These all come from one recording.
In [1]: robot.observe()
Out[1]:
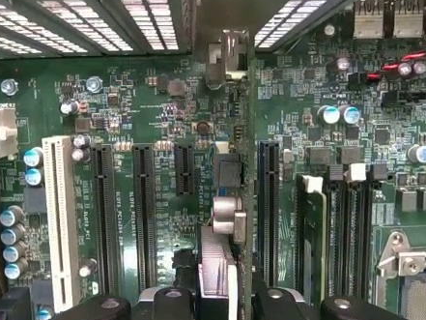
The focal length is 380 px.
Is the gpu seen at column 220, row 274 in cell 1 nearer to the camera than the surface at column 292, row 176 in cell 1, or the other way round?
the gpu seen at column 220, row 274 in cell 1
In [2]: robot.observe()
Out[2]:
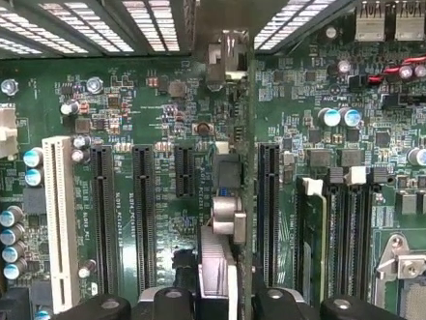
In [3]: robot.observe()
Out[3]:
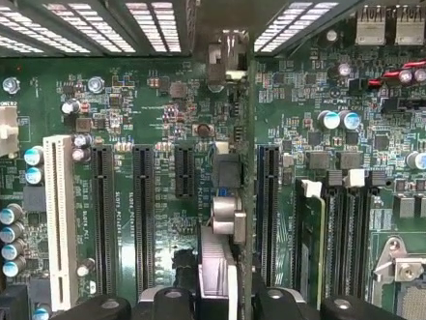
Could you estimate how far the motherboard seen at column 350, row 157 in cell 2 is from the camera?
188 millimetres
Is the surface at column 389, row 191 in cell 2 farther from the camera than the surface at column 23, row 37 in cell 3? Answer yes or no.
yes
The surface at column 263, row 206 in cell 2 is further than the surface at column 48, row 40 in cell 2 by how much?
52 millimetres
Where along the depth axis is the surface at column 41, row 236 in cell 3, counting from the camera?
191 millimetres
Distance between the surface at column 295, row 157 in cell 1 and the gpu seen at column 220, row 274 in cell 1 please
89 millimetres
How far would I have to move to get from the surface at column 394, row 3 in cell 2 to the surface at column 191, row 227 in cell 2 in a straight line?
141 millimetres
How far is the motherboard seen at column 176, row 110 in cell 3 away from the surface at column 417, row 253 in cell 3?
146 millimetres
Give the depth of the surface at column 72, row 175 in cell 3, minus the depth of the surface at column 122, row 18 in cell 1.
77 millimetres
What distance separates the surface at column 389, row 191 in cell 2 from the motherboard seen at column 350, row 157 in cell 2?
30 millimetres
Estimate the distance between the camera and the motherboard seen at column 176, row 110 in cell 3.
187 millimetres
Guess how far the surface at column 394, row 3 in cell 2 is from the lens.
171 millimetres
